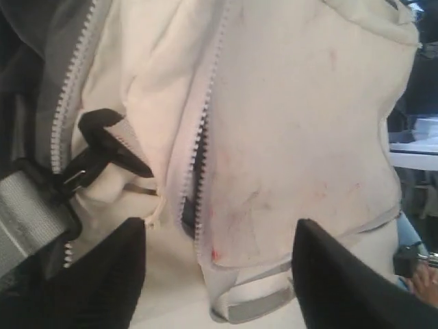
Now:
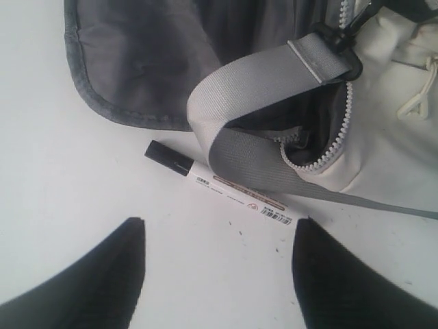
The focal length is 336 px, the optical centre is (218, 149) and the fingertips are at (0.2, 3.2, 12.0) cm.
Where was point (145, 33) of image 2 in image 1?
out of view
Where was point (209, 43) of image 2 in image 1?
out of view
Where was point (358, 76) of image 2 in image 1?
[78, 234]
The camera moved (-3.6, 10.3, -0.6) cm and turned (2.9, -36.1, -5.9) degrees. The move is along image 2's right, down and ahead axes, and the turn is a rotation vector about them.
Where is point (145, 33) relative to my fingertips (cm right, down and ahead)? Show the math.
Match in image 1: out of view, so can't triangulate
Depth: about 24.1 cm
Right of the camera = (x - centre x) * depth / focal length = (145 - 218) * 24.1 / 336 = -5.2 cm
Down from the camera = (y - centre y) * depth / focal length = (33 - 149) * 24.1 / 336 = -8.3 cm
Offset = (right, down, depth) - fingertips = (-5.2, -8.3, 24.1) - (0.2, 3.2, 12.0) = (-5.4, -11.5, 12.1) cm
Between the fingers? no
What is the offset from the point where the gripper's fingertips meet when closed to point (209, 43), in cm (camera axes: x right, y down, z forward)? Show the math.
Match in image 1: out of view, so can't triangulate
Depth: about 24.2 cm
Right of the camera = (x - centre x) * depth / focal length = (209 - 218) * 24.2 / 336 = -0.6 cm
Down from the camera = (y - centre y) * depth / focal length = (43 - 149) * 24.2 / 336 = -7.6 cm
Offset = (right, down, depth) - fingertips = (-0.6, -7.6, 24.2) - (0.2, 3.2, 12.0) = (-0.8, -10.8, 12.2) cm
Between the fingers? no
